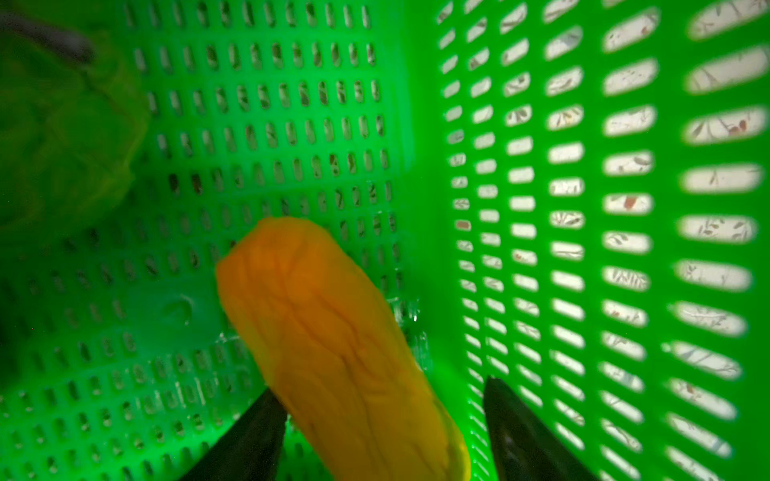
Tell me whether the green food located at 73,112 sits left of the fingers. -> yes
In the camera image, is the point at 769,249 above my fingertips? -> yes
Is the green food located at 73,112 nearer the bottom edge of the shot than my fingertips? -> no
